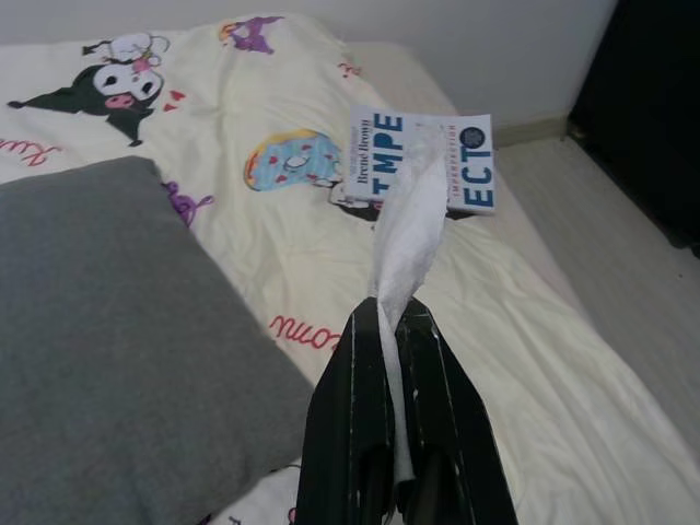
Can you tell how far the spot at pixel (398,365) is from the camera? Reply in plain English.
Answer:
The depth is 0.082 meters.
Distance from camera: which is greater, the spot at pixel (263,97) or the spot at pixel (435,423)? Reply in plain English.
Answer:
The spot at pixel (263,97) is deeper.
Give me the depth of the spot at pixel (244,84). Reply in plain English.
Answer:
It's 0.694 meters away.
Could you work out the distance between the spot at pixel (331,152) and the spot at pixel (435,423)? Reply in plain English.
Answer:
Approximately 0.577 meters.
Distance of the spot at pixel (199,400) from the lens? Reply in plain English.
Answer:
It's 0.309 meters away.
